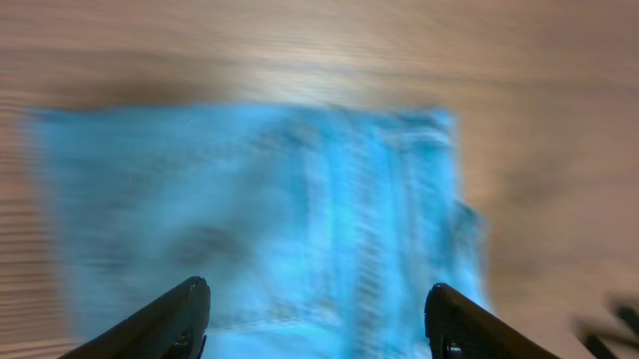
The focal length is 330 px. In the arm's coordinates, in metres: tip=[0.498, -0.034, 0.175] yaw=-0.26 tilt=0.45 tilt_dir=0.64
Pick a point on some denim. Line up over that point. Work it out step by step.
Denim: at (290, 200)
Spot straight below the gripper: (255, 197)
Error right in the image ≈ 0.028 m
Error up in the image ≈ -0.004 m
Image right, in the arm's axes = (cos(yaw), sin(yaw)) = (cos(-0.26), sin(-0.26)) = (0.966, -0.257)
Image up, in the arm's axes = (-sin(yaw), cos(yaw)) = (0.257, 0.966)
Move = error right × image right + error up × image up = 0.028 × (0.966, -0.257) + (-0.004) × (0.257, 0.966) = (0.026, -0.011) m
Goal = tip + move = (0.498, -0.034) + (0.026, -0.011) = (0.524, -0.045) m
Distance to move = √(0.026² + (-0.011)²) = 0.028 m
Already lined up (within 0.02 m)? 0.028 ≥ 0.02, so no
